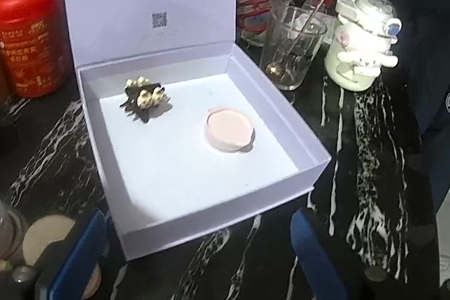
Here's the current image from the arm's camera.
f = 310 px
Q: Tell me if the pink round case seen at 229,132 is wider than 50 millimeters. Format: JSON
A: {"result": true}
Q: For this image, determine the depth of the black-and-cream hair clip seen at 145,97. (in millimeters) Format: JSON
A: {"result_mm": 352}
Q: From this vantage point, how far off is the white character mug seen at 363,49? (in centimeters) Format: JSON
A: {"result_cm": 41.1}
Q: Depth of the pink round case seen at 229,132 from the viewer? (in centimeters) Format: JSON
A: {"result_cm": 36.0}
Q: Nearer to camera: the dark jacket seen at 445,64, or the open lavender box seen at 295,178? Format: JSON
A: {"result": "open lavender box"}
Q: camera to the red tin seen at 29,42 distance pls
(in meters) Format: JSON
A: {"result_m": 0.325}
